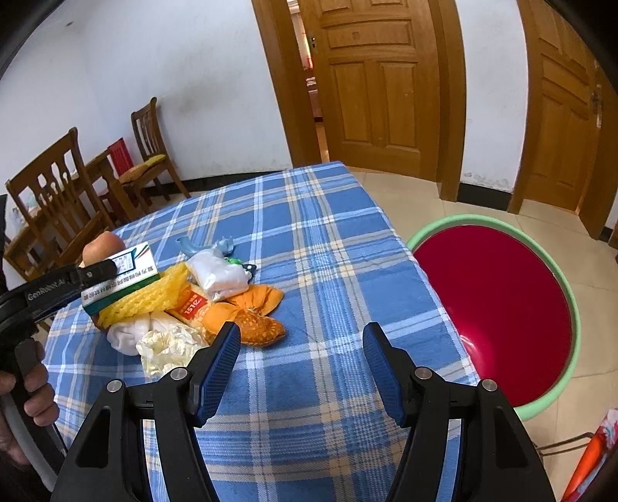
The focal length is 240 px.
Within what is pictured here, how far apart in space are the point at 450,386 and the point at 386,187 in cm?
142.6

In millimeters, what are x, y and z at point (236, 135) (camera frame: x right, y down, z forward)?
(-434, -834, 1343)

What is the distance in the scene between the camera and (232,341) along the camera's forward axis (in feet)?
0.342

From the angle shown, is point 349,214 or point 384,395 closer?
point 384,395

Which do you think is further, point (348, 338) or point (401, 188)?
point (401, 188)

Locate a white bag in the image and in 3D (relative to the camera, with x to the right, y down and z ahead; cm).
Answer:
(219, 274), at (-6.6, 0.8, 18.0)

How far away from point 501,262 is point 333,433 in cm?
30.5

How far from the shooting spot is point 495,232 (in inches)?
9.27

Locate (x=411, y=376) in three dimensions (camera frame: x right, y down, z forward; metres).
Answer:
(0.038, 0.040, 0.072)

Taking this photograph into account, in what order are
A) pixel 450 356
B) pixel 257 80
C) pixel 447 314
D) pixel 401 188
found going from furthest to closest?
pixel 401 188, pixel 257 80, pixel 447 314, pixel 450 356

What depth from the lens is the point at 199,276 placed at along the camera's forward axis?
18.5 centimetres

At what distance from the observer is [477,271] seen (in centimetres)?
27.9

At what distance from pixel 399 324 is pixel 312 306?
0.232 ft

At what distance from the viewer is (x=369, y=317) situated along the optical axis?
17.5 centimetres

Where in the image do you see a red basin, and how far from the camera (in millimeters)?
(498, 309), 284 millimeters

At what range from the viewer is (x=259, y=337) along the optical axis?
157mm

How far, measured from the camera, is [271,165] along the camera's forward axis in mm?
1443

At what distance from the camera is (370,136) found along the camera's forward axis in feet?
4.408

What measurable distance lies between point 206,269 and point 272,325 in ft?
0.244
